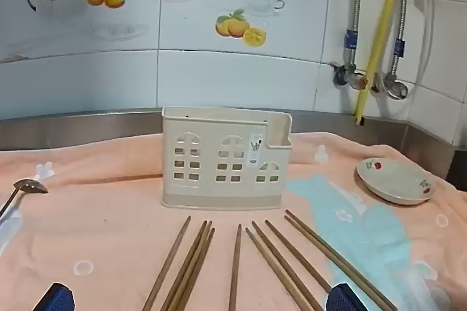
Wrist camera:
### Can you estimate how wide the cream plastic utensil holder actually is?
(A) 649 millimeters
(B) 429 millimeters
(C) 283 millimeters
(D) 187 millimeters
(D)

### In terms of distance to the camera, which is greater: the cream plastic utensil holder or the wooden chopstick at 297,297?
(A) the cream plastic utensil holder
(B) the wooden chopstick
(A)

### Depth reading at the small dish at 399,183?
(A) 589 millimeters
(B) 282 millimeters
(A)

### I'd like to know the distance between the small dish at 399,183 and the cream plastic utensil holder at 224,157.
(A) 1825 millimeters
(B) 3758 millimeters
(C) 886 millimeters
(D) 430 millimeters
(D)

